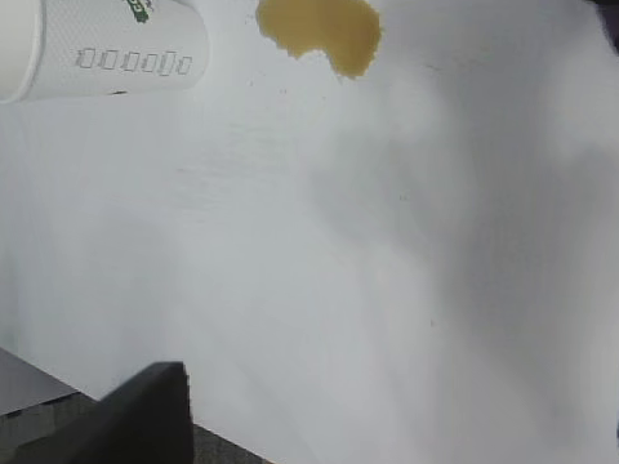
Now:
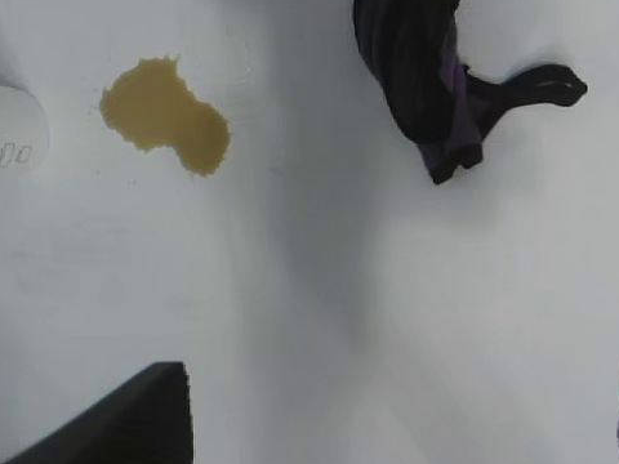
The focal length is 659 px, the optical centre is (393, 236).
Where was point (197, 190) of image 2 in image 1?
[346, 94]
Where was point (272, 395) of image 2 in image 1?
[415, 319]
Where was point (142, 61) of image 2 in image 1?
out of view
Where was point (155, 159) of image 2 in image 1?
[306, 64]
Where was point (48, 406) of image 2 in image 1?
[196, 327]
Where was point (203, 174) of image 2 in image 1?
[351, 77]
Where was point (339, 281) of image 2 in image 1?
[495, 188]
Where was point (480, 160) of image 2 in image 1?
out of view
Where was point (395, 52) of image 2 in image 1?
out of view
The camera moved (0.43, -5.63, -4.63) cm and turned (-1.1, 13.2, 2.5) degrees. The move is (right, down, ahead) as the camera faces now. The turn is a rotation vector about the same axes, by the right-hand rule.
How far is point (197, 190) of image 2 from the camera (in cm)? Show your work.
In image 1: (346, 94)
Lens distortion: small
Without the rotation = (346, 94) rotated by (1.1, -13.2, -2.5) degrees = (181, 80)
Disparity in y = 80 − 190 = -110 px
Pixels from centre = 80 − 236 = -156 px
Depth = (focal length × move down − pixels from centre × move ahead) ÷ disparity = (659 × (-5.63) − (-156) × (-4.63)) ÷ (-110) = (-3710.17 − 722.28) ÷ (-110) = -4432.45 ÷ (-110) = 40.3 cm
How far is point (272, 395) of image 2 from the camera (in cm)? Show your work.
In image 1: (415, 319)
Lens distortion: small
Without the rotation = (415, 319) rotated by (1.1, -13.2, -2.5) degrees = (265, 310)
Disparity in y = 310 − 395 = -85 px
Pixels from centre = 310 − 236 = 74 px
Depth = (focal length × move down − pixels from centre × move ahead) ÷ disparity = (659 × (-5.63) − 74 × (-4.63)) ÷ (-85) = (-3710.17 − (-342.62)) ÷ (-85) = -3367.55 ÷ (-85) = 39.6 cm
